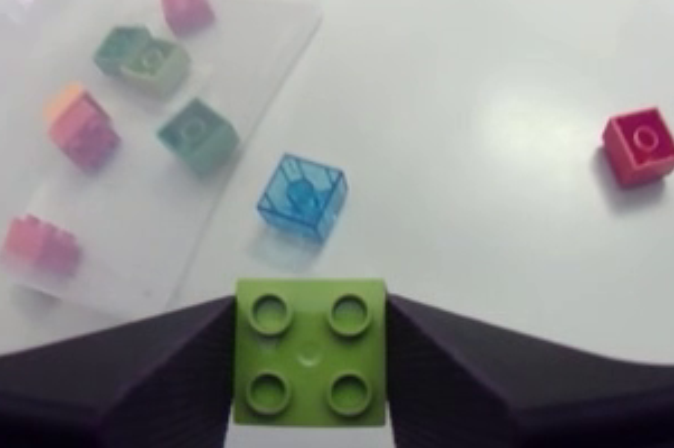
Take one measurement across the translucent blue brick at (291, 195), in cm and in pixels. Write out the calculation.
Physical size ≈ 3.8 cm
Endpoints: (266, 183), (337, 218)
Size in pixels = √((337 - 266)² + (218 - 183)²) = 79 px
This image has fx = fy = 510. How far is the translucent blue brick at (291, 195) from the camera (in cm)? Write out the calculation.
Distance from the camera = focal length · physical size / size in pixels = 510 · 3.8 / 79 = 24.5 cm
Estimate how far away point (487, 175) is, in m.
0.244
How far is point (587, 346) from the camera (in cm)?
19.2
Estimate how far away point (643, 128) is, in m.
0.215
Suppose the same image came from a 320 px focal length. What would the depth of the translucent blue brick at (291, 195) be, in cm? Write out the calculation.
Distance from the camera = focal length · physical size / size in pixels = 320 · 3.8 / 79 = 15.4 cm
